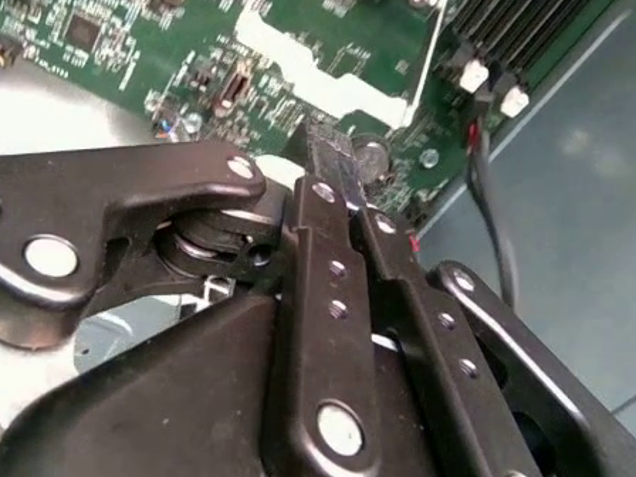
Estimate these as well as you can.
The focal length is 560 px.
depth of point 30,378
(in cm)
~6.5 cm.
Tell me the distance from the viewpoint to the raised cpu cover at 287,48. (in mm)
~159 mm.
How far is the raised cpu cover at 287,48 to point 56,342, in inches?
~4.5 in.
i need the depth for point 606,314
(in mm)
~166 mm.
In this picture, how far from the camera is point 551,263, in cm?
~19.1 cm.
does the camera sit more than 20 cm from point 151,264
No.
